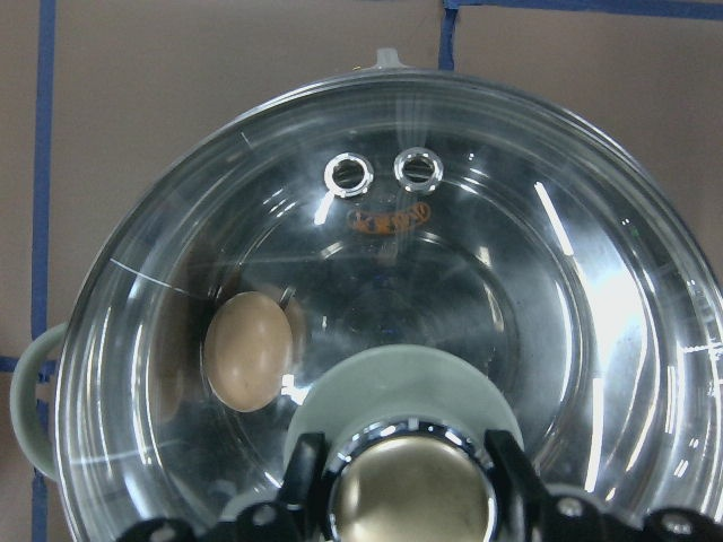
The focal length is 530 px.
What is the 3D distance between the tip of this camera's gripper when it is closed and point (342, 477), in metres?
0.036

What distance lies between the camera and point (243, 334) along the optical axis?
0.249 meters

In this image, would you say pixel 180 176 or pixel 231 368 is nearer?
pixel 180 176

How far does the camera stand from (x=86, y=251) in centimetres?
32.4

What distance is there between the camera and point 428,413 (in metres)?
0.138

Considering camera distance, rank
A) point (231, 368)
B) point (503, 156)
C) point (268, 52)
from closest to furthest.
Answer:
point (503, 156) → point (231, 368) → point (268, 52)

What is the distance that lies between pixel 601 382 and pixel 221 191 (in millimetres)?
186

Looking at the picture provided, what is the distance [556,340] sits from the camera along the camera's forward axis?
261mm

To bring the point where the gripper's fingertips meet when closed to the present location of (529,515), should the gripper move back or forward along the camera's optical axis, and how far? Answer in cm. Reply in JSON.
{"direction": "back", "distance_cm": 4.4}

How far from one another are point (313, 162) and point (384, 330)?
0.104 meters

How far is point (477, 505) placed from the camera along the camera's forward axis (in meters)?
0.127

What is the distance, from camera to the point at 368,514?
0.126m

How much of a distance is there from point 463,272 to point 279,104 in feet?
0.432

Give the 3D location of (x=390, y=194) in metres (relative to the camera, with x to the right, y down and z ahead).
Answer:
(0.013, -0.037, 0.255)

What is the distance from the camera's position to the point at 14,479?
0.333 m

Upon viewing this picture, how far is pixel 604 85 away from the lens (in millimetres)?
313

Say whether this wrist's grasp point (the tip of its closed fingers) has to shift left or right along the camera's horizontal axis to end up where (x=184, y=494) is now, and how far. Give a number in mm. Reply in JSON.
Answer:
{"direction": "left", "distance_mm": 87}

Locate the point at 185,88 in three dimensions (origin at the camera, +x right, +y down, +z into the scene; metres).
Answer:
(-0.108, -0.110, 0.318)

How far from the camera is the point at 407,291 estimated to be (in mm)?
284

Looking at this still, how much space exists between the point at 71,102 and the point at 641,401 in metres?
0.347

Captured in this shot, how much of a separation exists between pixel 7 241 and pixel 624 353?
352mm

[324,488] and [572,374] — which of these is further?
[572,374]

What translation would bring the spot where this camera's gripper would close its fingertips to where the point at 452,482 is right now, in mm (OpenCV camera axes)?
(10, -6, -32)

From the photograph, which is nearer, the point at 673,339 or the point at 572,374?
the point at 673,339

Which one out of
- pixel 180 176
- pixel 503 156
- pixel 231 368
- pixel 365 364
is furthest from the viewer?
pixel 231 368

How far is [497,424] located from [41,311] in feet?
0.972

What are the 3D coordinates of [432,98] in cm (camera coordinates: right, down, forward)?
(2.5, -6.4, 19.6)
